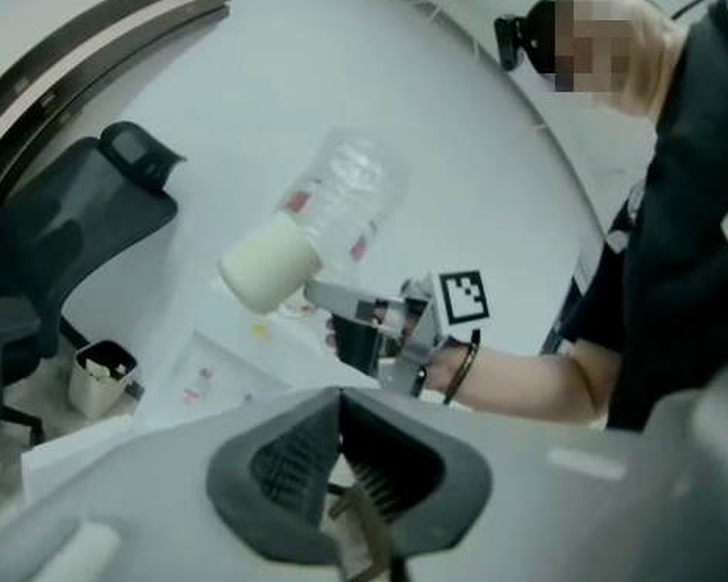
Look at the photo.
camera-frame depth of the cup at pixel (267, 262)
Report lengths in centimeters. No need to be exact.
21 centimeters
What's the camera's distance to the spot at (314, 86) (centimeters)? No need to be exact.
83 centimeters
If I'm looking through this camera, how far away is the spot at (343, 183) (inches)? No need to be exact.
21 inches
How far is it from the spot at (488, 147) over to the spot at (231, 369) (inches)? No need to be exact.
64 inches
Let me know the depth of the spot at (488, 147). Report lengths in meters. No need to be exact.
1.21 meters
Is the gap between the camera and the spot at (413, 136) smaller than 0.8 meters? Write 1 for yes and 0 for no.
0
